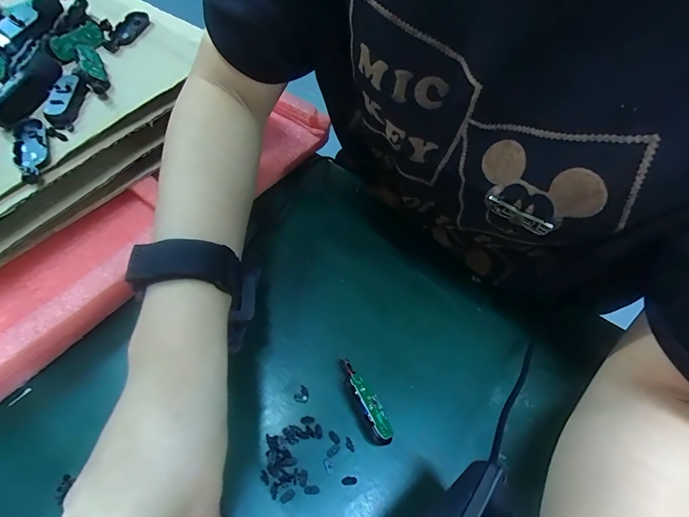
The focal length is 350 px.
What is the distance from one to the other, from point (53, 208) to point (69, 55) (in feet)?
0.441

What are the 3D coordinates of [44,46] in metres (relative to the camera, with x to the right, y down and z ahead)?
(-0.236, -0.167, 0.275)

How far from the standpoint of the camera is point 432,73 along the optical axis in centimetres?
18.1

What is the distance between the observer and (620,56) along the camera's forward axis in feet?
0.417

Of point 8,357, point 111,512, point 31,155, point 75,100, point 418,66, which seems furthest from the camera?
point 75,100

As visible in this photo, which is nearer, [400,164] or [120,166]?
[400,164]

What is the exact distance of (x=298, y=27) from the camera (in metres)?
0.214

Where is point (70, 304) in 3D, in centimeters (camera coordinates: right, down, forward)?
(-17.8, 3.0, 22.7)

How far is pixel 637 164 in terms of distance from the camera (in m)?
0.141

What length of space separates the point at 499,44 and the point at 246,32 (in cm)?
14.9

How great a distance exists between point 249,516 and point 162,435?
0.307 feet

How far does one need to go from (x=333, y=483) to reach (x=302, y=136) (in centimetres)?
31.1

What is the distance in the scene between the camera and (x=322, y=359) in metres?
0.258

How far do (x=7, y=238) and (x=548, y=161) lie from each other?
326 millimetres

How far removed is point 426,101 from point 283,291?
172mm

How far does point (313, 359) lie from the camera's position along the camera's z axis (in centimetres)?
25.7

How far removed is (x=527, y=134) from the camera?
16.5 cm

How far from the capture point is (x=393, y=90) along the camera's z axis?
196 millimetres

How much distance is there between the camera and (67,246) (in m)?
0.267

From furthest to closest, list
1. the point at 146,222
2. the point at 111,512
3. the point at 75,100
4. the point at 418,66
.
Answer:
1. the point at 146,222
2. the point at 75,100
3. the point at 418,66
4. the point at 111,512

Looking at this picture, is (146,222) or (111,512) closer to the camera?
(111,512)

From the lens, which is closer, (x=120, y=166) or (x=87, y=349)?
(x=87, y=349)

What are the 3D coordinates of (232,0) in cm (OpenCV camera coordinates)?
(-6.6, -15.2, 20.6)
